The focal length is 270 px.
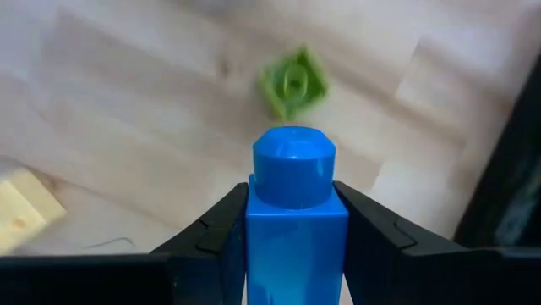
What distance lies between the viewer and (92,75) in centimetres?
15.5

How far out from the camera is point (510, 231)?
182mm

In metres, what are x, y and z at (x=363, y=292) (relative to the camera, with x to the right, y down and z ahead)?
(0.026, 0.039, 0.076)

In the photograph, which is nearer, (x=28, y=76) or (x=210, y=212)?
(x=210, y=212)

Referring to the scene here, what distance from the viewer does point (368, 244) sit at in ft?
0.236

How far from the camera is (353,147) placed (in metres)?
0.187

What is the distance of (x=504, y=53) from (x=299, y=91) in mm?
165

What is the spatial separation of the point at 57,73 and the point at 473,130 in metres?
0.275

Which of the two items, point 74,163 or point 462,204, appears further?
point 462,204

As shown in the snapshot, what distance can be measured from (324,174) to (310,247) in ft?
0.074

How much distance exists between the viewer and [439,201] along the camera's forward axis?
0.203m

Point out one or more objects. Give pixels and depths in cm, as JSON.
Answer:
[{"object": "green block", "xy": [293, 81], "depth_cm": 15.4}, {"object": "blue block", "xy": [292, 215], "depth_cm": 8.0}]

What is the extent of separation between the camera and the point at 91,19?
0.152m

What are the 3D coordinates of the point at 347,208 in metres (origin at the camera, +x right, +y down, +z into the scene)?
(0.024, 0.018, 0.085)

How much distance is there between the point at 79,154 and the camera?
15.8cm

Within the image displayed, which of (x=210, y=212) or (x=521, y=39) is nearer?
(x=210, y=212)

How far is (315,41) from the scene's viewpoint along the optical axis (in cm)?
17.5

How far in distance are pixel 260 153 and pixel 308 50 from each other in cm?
11.4
